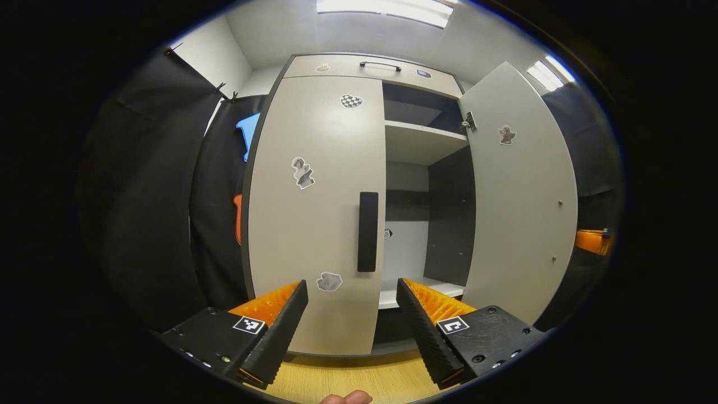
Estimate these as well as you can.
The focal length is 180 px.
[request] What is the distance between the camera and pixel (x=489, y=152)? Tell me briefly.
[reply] It's 0.289m away.
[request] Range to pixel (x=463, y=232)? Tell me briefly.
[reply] About 0.422m.
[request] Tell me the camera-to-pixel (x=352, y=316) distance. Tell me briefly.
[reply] Roughly 0.282m from the viewpoint.
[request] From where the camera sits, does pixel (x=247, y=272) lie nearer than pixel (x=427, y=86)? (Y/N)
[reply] Y.
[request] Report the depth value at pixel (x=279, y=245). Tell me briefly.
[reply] Maybe 0.274m.
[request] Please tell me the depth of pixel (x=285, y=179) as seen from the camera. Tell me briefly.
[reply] 0.283m, roughly.
